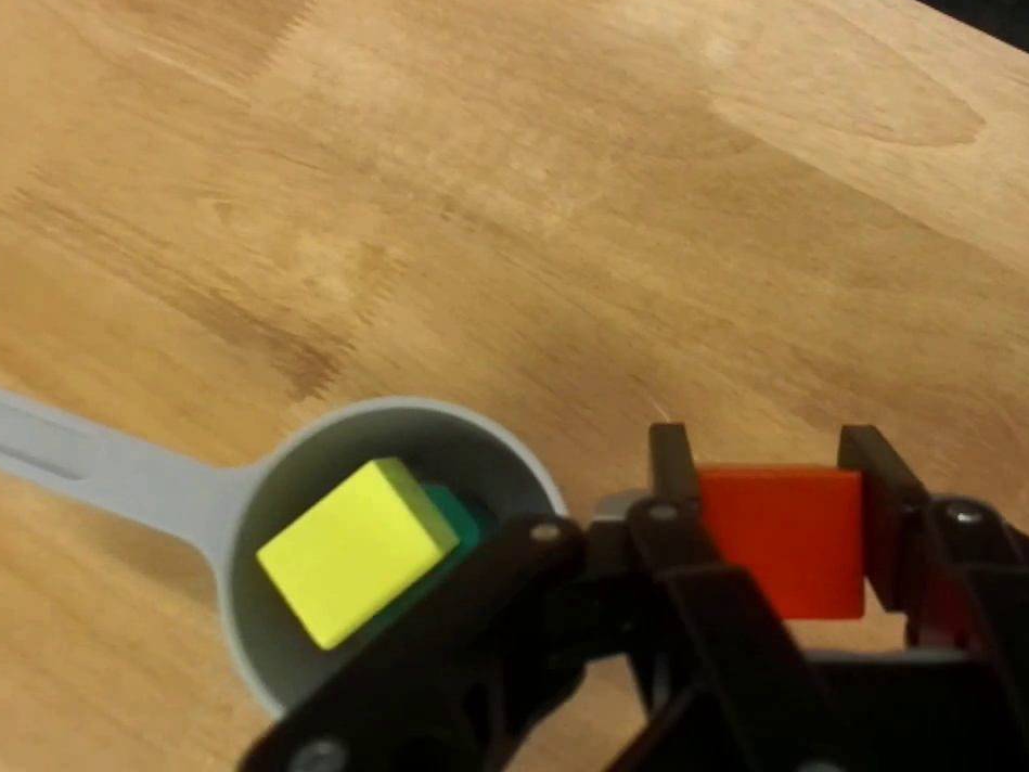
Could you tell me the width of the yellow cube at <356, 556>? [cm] 2.9 centimetres
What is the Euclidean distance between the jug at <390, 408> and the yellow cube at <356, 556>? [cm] 3.6 centimetres
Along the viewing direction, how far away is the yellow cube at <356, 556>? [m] 0.187 metres
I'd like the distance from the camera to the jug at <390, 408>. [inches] 7.7 inches
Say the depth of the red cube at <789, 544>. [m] 0.151 metres
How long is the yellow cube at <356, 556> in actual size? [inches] 1.6 inches
